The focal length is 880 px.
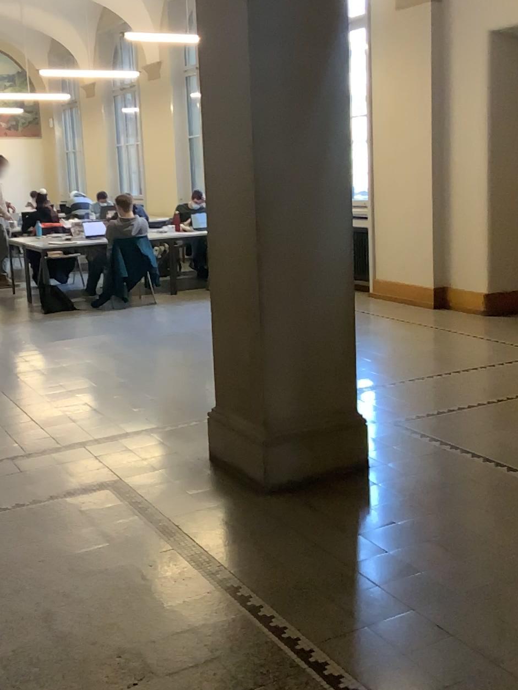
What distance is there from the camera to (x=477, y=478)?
166 inches

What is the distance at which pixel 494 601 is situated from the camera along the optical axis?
3124 mm

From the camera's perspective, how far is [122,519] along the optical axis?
3941 millimetres

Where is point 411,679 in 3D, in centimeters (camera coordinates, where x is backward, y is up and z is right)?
(-269, -99, 45)

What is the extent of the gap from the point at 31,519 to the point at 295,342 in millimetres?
1453

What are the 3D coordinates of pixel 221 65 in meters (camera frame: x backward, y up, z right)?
(-3.89, 1.27, -0.17)

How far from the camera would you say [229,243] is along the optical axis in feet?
13.5

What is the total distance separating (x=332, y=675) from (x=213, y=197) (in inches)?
87.0

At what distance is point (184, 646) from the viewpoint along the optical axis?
2916 mm

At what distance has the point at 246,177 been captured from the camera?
4.02 metres

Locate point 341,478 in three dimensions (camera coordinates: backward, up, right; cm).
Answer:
(-433, -64, 40)

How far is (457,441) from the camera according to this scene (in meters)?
4.72

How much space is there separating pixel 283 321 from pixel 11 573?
64.2 inches

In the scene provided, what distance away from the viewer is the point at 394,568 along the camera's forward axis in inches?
134

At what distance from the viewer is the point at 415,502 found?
398 cm

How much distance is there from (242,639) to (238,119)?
221 cm
